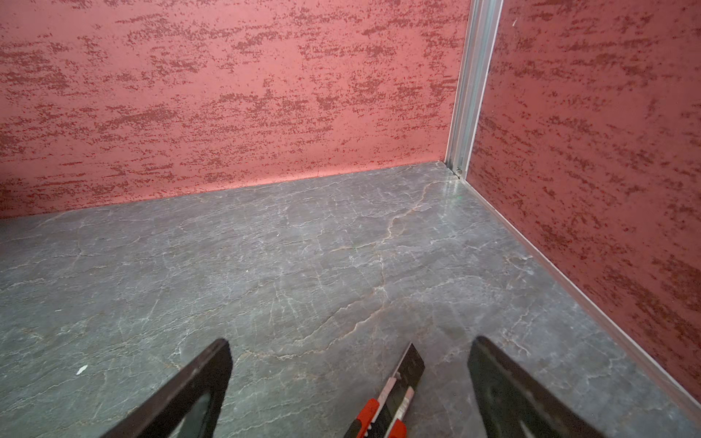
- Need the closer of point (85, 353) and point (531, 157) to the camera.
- Point (85, 353).
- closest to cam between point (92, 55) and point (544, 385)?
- Point (544, 385).
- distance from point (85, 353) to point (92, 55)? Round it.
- 0.36 m.
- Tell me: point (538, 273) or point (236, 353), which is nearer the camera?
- Point (236, 353).
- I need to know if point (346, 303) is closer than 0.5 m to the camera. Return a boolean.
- True
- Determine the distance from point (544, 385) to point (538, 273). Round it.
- 0.11 m.
